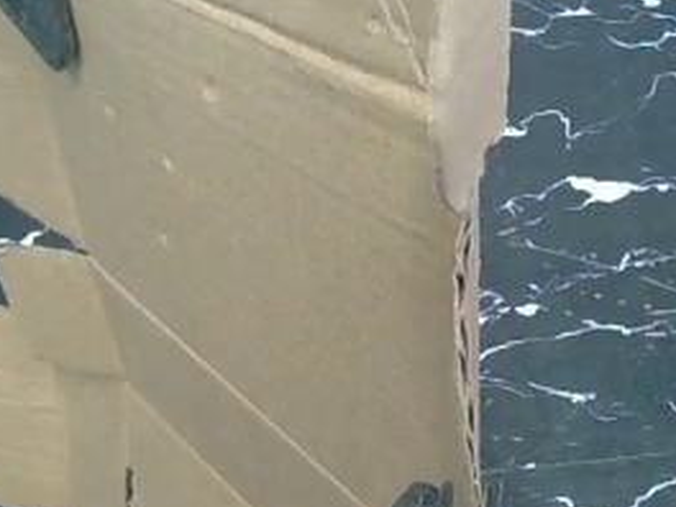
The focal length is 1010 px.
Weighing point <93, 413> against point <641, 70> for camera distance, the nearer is point <93, 413>.
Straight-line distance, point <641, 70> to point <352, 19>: 364 mm.
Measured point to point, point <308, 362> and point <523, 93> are 318 mm apart.
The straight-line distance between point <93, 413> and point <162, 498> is 57 mm.
